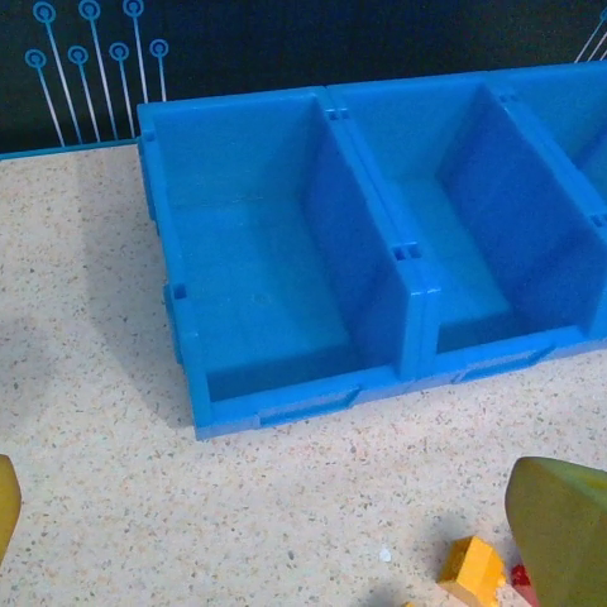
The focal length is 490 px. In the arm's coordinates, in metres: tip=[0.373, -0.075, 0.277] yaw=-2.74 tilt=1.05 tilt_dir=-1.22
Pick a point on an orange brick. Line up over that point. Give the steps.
Orange brick: pixel (471, 569)
Where the gripper would land: (222, 578)
Error right in the picture ≈ 0.151 m
Error up in the picture ≈ 0.005 m
Picture right, in the arm's axes = (cos(yaw), sin(yaw)) = (cos(-2.74), sin(-2.74)) = (-0.920, -0.391)
Picture up, in the arm's axes = (-sin(yaw), cos(yaw)) = (0.391, -0.920)
Move = error right × picture right + error up × picture up = 0.151 × (-0.920, -0.391) + 0.005 × (0.391, -0.920) = (-0.137, -0.064) m
Target = tip + move = (0.373, -0.075) + (-0.137, -0.064) = (0.236, -0.139) m
Distance to move = √((-0.137)² + (-0.064)²) = 0.151 m
Lined up before moving (within 0.02 m)? 0.151 ≥ 0.02, so no
